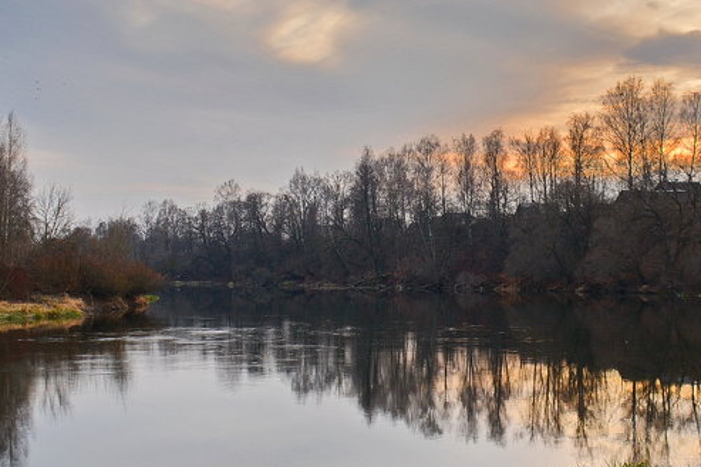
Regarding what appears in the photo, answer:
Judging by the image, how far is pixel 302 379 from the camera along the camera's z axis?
23.5 metres

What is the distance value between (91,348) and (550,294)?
45850mm

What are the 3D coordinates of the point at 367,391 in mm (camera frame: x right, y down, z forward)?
(453, 3974, 21444)

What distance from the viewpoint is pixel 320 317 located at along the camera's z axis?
5208cm

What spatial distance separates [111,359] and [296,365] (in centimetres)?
598

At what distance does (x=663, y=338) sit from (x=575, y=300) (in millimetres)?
29158

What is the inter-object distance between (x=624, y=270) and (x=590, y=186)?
12147 millimetres

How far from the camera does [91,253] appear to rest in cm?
5729

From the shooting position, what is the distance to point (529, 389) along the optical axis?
69.8 ft

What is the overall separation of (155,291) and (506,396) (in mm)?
46448

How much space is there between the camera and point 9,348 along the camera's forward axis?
2938cm

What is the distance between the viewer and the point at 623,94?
6733 centimetres

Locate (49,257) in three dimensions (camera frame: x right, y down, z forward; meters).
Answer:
(-17.56, 1.39, 49.92)

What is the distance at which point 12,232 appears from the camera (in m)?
60.9

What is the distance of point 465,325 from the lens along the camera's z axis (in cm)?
4174

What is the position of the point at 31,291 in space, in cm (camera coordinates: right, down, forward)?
(-1724, 314, 4645)

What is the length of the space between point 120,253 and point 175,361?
115 ft

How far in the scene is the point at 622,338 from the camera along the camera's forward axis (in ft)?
110
